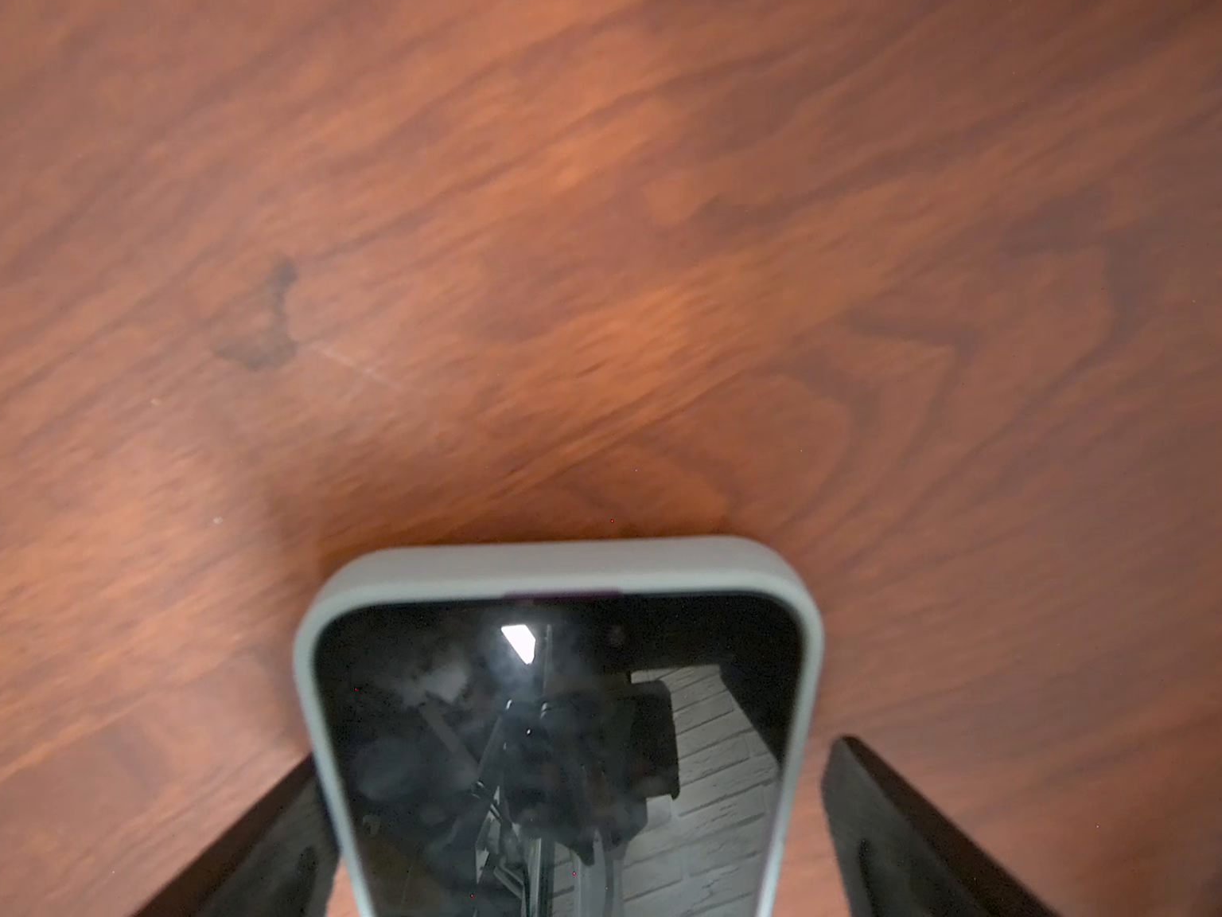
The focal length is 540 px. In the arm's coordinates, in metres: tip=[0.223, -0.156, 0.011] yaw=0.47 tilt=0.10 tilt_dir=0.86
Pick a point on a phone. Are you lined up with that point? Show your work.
Phone: at (561, 746)
Spot straight below the gripper: (594, 755)
Error right in the picture ≈ -0.006 m
Error up in the picture ≈ 0.013 m
Picture right, in the arm's axes = (cos(yaw), sin(yaw)) = (cos(0.47), sin(0.47)) = (0.892, 0.453)
Picture up, in the arm's axes = (-sin(yaw), cos(yaw)) = (-0.453, 0.892)
Move = error right × picture right + error up × picture up = -0.006 × (0.892, 0.453) + 0.013 × (-0.453, 0.892) = (-0.011, 0.009) m
Goal = tip + move = (0.223, -0.156) + (-0.011, 0.009) = (0.212, -0.147) m
Distance to move = √((-0.011)² + 0.009²) = 0.014 m
Lined up (within 0.02 m)? 0.014 < 0.02, so yes
